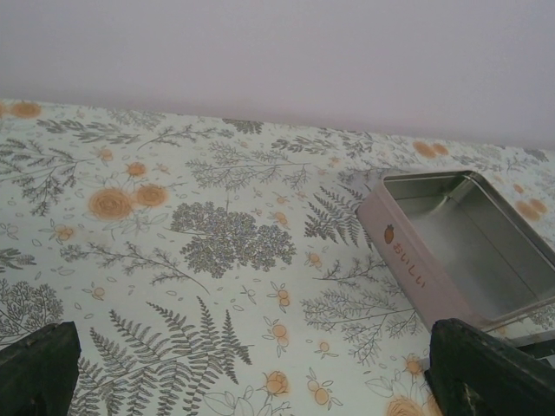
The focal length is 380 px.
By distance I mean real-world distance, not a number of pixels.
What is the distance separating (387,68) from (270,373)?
421mm

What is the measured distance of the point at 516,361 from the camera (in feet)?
0.236

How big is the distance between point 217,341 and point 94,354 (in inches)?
3.67

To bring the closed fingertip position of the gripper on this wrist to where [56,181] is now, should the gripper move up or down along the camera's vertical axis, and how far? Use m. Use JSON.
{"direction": "up", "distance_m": 0.060}

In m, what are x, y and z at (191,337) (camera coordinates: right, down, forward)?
(-0.070, 0.104, 0.297)

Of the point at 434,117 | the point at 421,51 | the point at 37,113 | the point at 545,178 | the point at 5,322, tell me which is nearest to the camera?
the point at 5,322

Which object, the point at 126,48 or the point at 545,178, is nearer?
the point at 126,48

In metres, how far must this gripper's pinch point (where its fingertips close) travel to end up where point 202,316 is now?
0.231

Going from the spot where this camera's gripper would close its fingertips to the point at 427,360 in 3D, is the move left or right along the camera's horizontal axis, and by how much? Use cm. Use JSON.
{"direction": "right", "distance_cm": 14.6}

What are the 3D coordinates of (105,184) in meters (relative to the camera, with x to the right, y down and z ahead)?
(-0.173, -0.024, 0.362)

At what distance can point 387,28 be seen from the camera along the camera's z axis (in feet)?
1.558

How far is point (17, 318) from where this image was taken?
0.845 ft

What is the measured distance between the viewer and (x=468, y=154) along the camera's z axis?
672 millimetres

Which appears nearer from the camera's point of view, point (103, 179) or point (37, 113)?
point (103, 179)

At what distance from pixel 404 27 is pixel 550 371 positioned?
1.629 ft

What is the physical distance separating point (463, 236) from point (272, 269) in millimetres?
292

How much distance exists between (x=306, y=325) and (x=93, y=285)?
0.615 ft

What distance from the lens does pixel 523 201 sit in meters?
0.631

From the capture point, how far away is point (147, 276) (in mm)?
317

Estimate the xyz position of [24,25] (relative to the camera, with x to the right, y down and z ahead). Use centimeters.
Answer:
(-25.5, -18.4, 35.4)

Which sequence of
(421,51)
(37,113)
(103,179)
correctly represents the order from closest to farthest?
(103,179) < (37,113) < (421,51)

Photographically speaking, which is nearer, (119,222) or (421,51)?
(119,222)

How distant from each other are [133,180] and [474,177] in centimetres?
43.4

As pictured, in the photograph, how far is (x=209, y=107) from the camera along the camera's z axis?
19.26 inches

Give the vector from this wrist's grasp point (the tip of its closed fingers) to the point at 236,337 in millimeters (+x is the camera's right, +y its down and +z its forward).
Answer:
(-28, 74, 216)

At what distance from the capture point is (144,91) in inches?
17.52

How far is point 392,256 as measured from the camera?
42.3cm
